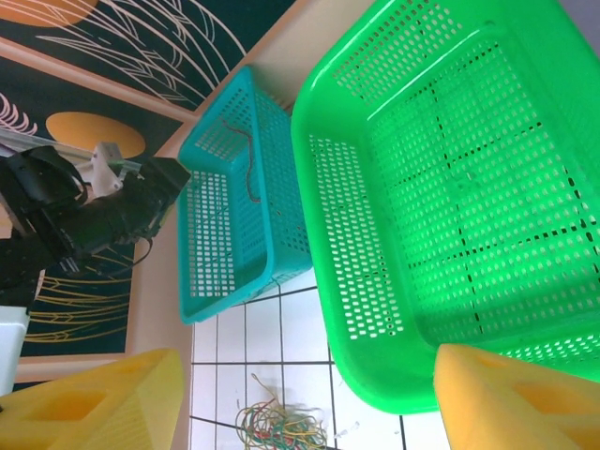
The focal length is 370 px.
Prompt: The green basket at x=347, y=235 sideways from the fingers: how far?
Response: 0.049m to the right.

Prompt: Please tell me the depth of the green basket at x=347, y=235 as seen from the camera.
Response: 0.405m.

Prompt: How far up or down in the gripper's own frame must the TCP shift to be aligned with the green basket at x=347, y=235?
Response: 0.115m down.

